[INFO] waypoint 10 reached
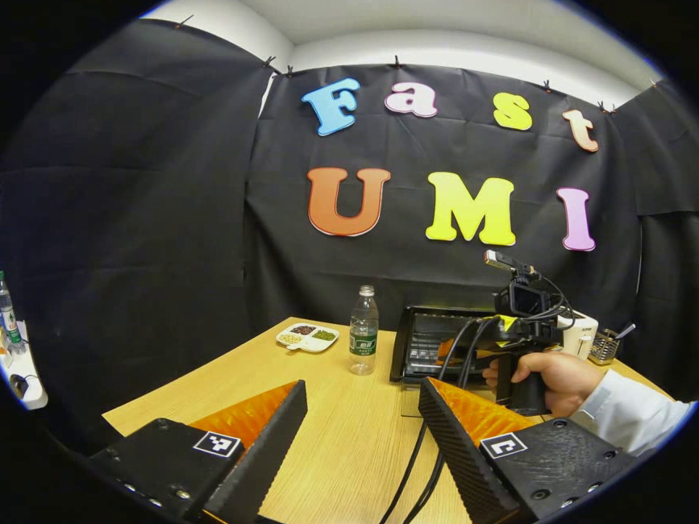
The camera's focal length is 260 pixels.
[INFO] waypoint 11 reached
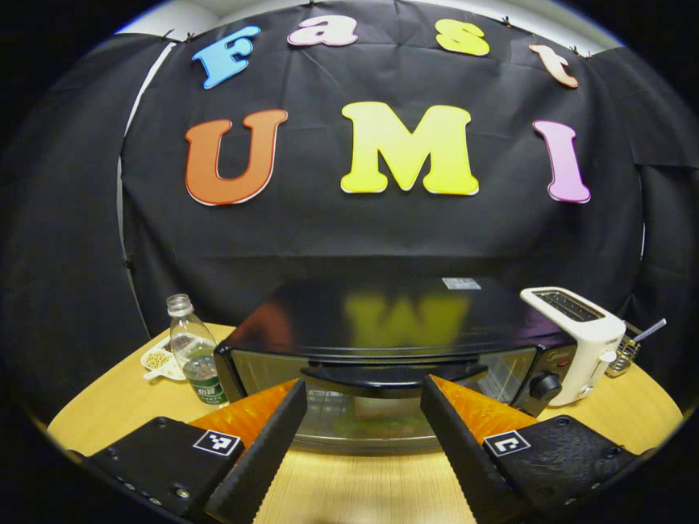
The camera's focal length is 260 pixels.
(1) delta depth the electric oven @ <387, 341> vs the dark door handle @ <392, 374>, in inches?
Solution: 1.3 inches
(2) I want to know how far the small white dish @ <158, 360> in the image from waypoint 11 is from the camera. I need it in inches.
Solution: 13.8 inches
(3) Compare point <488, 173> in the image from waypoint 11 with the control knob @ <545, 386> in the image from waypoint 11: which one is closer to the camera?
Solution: The control knob @ <545, 386> in the image from waypoint 11
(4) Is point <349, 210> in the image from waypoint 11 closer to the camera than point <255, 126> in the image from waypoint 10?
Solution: Yes
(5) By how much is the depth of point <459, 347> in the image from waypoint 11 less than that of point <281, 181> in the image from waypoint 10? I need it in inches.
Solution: 29.2 inches
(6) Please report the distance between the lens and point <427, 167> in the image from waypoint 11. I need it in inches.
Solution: 21.7 inches
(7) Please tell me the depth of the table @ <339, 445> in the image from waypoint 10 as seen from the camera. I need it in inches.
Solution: 10.8 inches
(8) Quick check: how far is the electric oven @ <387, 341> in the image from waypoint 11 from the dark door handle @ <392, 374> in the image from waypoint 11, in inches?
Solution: 1.5 inches
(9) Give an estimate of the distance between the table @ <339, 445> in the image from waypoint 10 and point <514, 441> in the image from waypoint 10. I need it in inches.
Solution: 12.7 inches
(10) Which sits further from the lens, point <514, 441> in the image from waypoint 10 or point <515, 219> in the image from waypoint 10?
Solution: Point <515, 219> in the image from waypoint 10
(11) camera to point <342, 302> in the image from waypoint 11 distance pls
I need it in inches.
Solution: 10.6 inches
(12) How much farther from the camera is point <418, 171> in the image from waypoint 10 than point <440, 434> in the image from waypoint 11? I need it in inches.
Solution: 30.7 inches
